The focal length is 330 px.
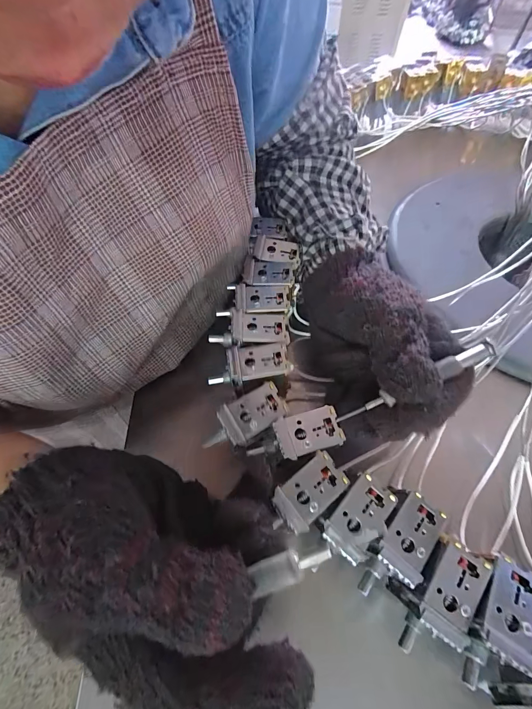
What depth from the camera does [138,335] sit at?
20.8 centimetres

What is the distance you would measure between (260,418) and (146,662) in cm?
11.1

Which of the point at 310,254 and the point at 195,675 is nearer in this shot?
the point at 195,675

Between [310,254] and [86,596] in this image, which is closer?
[86,596]

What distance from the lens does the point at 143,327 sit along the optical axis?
0.208m

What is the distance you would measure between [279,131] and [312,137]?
0.031 meters

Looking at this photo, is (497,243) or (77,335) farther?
(497,243)

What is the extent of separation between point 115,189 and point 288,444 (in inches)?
6.49

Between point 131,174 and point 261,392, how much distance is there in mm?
139

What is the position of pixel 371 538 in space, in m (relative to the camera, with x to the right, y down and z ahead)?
(0.051, 0.089, 0.158)

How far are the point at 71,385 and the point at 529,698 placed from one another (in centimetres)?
26.8

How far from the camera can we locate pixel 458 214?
0.367 metres

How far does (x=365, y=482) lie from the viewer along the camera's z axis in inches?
6.59

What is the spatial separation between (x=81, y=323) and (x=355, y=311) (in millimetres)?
159

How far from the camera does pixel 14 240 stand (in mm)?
136

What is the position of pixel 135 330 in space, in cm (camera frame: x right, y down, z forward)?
(-8.2, -1.5, 20.7)

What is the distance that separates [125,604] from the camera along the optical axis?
0.369 ft

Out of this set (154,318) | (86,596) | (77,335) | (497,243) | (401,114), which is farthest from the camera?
(401,114)

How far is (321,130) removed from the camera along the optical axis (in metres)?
0.270

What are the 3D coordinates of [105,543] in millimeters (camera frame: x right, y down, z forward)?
(-59, 69, 120)

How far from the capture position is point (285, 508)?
16.0 cm

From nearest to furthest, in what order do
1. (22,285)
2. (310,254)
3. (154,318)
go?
(22,285), (154,318), (310,254)

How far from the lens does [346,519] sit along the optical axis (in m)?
0.162
